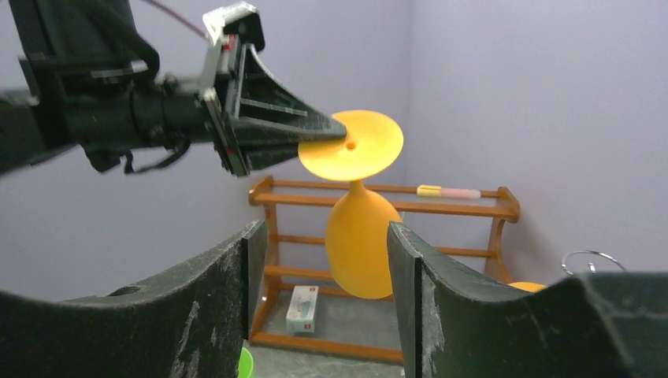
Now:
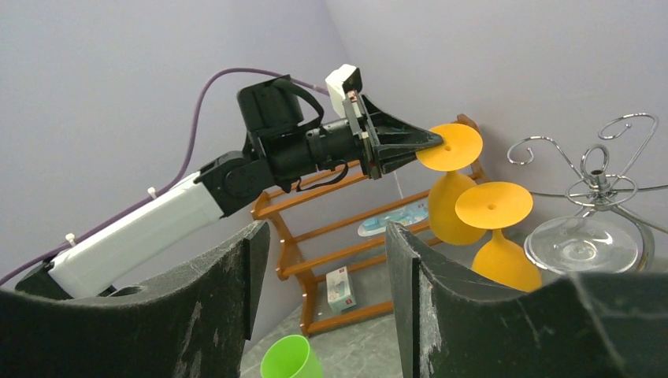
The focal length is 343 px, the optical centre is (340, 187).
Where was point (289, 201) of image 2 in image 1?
[293, 198]
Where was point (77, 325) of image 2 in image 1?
on the gripper
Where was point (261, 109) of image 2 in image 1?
moved
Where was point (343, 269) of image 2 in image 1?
[314, 289]
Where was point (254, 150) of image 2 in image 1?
moved
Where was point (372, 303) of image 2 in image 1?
[330, 339]
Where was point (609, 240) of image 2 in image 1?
out of view
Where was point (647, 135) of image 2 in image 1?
out of view
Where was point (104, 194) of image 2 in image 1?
hidden
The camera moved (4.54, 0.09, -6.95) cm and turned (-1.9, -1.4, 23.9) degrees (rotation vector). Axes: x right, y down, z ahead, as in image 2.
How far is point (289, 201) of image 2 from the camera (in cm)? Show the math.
Same point in image 1: (293, 198)
Lens distortion: small
With the camera's turn undone = (293, 198) rotated by (1.9, 1.4, -23.9) degrees = (307, 203)
Shift in x = 307 - 289 = 18 px
Pixels from centre = 307 - 340 = -33 px
Depth = (focal length × move right - pixels from centre × move ahead) / shift = (343 × 4.54 - (-33) × (-6.95)) / 18 = (1557.22 - 229.35) / 18 = 1327.87 / 18 = 73.8 cm
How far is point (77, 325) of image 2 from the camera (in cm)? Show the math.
Same point in image 1: it moves with the camera, so can't triangulate
Depth by eye ≈ 4.5 cm
